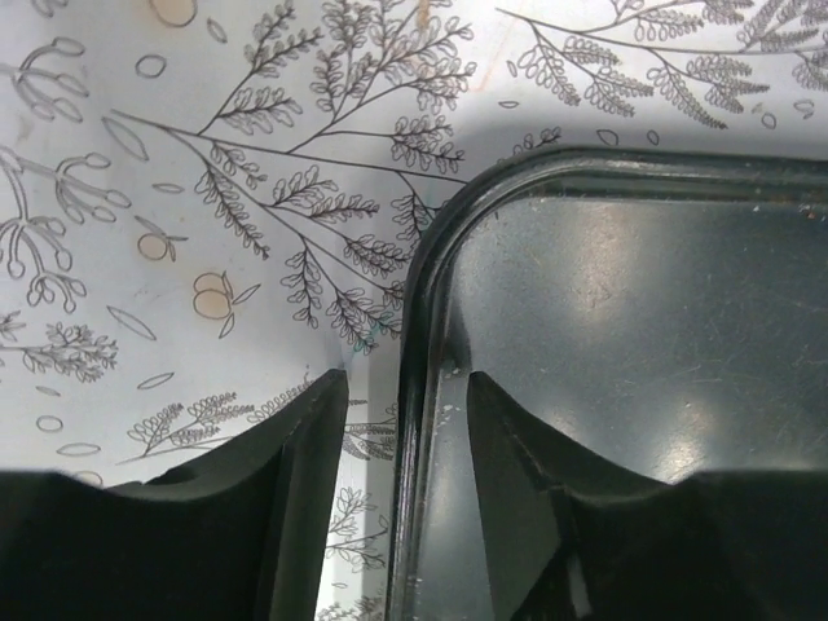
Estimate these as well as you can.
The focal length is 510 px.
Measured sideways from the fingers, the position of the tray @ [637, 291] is 69 millimetres right.
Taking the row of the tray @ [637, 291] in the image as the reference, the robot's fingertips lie below it.
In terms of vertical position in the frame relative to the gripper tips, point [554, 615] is further down.
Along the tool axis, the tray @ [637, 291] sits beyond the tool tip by 20 millimetres.
